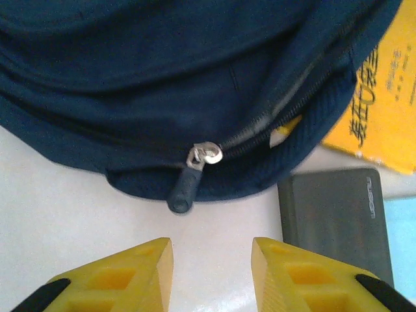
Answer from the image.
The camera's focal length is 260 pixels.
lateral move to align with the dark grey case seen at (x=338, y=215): right by 8.7 cm
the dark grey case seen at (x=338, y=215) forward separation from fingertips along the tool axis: 7.0 cm
